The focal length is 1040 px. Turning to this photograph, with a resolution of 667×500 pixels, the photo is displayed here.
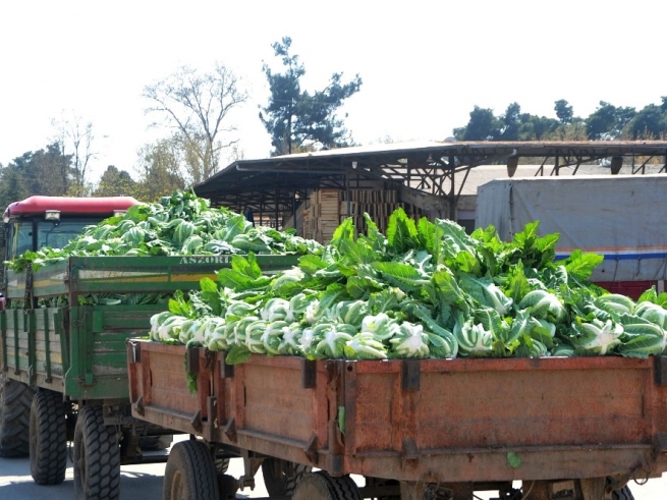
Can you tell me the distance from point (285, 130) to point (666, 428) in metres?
63.7

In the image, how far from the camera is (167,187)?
55108 mm

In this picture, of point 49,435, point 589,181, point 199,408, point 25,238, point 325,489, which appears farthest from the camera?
point 589,181

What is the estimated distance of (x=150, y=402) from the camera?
723 cm

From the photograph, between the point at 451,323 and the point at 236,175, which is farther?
the point at 236,175

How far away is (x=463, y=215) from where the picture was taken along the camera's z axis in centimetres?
2905

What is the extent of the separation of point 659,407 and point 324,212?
2453 centimetres

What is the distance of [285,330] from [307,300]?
1.41 feet

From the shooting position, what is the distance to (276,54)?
6928cm

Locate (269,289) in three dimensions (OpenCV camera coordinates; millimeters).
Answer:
(-405, 250, 6555)

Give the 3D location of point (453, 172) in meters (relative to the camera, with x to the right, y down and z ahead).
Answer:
(3.05, -1.96, 26.44)

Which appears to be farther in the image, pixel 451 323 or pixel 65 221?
pixel 65 221

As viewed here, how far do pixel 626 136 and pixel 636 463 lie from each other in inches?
2699

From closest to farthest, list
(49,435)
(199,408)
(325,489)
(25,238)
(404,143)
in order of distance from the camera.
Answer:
1. (325,489)
2. (199,408)
3. (49,435)
4. (25,238)
5. (404,143)

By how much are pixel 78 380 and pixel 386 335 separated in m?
4.42

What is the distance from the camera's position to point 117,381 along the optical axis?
8578mm

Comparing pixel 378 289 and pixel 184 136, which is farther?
pixel 184 136

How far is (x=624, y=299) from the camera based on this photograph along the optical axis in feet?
18.3

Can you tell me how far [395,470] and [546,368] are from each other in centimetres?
86

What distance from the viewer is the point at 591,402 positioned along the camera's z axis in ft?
16.2

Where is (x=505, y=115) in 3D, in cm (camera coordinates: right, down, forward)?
(1265, -988, 7656)

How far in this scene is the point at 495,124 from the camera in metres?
76.1

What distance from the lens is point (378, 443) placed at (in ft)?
15.1
